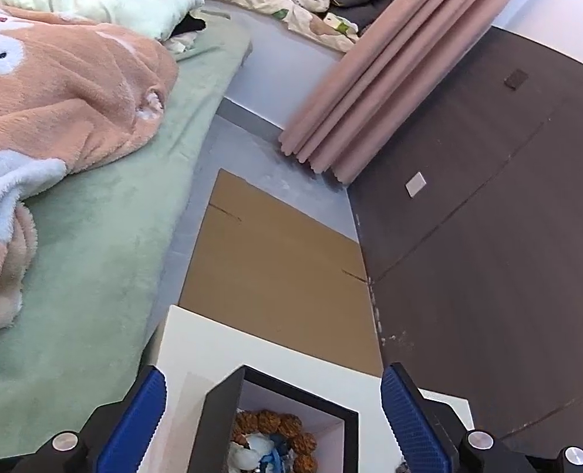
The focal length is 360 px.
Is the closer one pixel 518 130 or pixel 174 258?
pixel 174 258

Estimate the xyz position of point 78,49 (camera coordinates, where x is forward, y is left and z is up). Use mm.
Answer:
(323, 238, 226)

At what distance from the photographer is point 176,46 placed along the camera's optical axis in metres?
0.69

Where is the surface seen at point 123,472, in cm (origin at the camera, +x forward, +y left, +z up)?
(6.7, 4.1, -5.7)

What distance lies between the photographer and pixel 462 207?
1142mm

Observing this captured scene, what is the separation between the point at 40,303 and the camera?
0.22 meters

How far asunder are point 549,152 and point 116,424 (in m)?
1.22

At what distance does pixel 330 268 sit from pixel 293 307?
0.30 meters

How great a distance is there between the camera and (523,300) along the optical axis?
792 millimetres

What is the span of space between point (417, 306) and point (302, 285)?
392mm

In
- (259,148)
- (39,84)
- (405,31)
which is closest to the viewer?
(39,84)

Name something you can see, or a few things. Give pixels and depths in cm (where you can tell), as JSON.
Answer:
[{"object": "black box", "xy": [206, 463], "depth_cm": 18.2}, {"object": "green bed", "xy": [77, 264], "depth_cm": 26.2}, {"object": "brown bead bracelet", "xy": [300, 445]}]

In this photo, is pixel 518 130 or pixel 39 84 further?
pixel 518 130

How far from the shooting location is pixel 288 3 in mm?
1377

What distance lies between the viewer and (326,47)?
4.914 feet

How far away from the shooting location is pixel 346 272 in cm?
138.1

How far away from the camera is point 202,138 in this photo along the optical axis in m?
0.55

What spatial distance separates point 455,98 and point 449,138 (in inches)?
9.21
